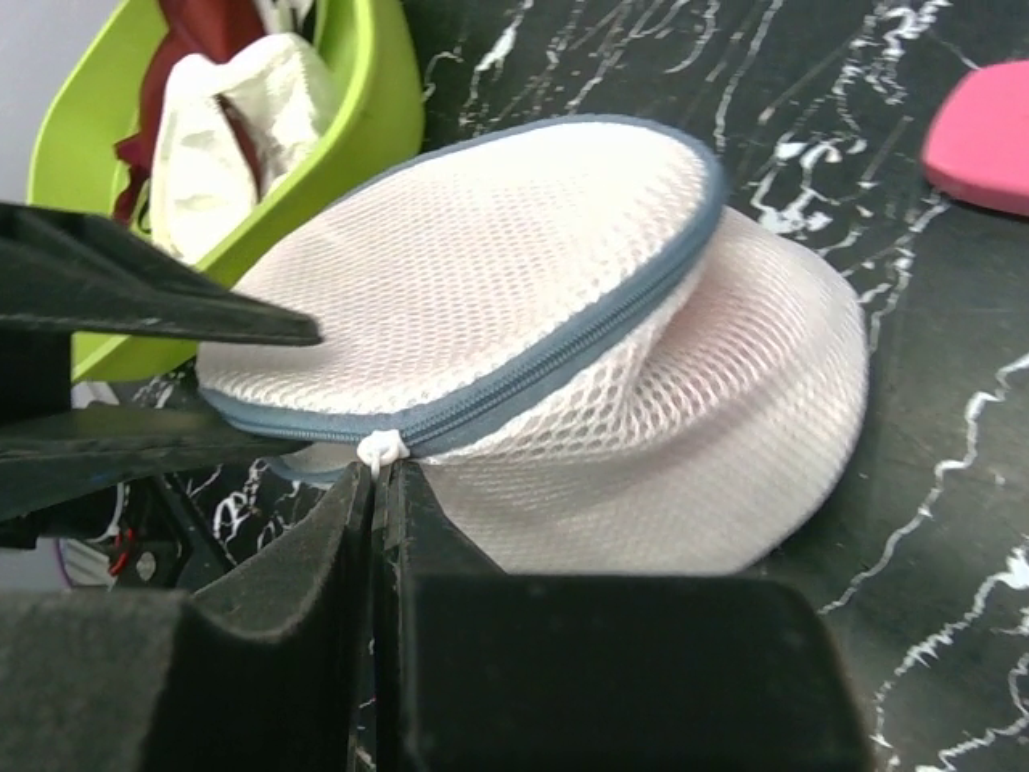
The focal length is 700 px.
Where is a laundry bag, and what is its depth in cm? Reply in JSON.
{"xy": [592, 346], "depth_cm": 14.5}
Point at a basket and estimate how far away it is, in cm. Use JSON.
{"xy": [373, 135], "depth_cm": 35.1}
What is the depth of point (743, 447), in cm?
18.0
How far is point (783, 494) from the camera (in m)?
0.202
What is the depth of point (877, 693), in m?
0.228
